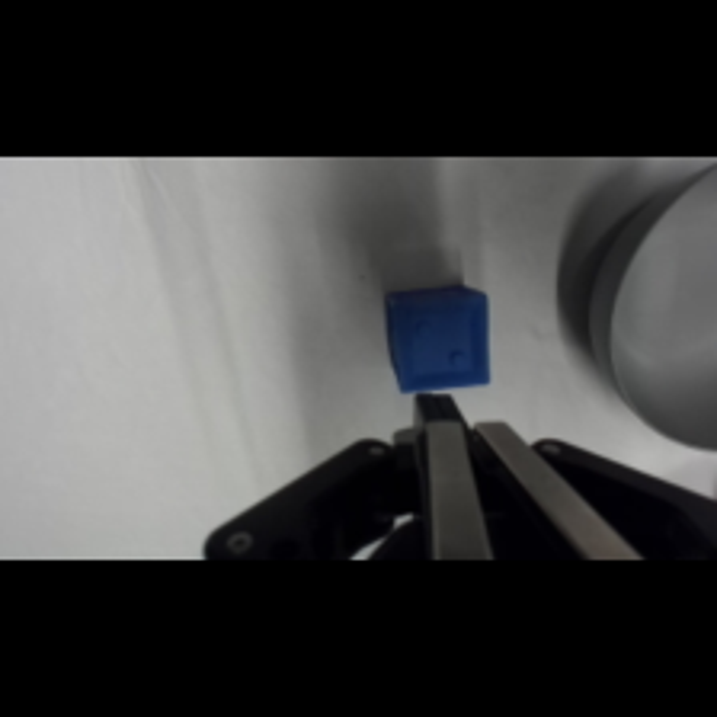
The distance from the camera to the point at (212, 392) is 11.7 in.
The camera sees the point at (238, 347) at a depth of 11.3 in.
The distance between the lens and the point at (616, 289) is 8.8 in.
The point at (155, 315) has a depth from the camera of 11.0 in.
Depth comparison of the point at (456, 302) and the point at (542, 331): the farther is the point at (542, 331).
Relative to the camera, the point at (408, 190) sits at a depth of 10.1 in.
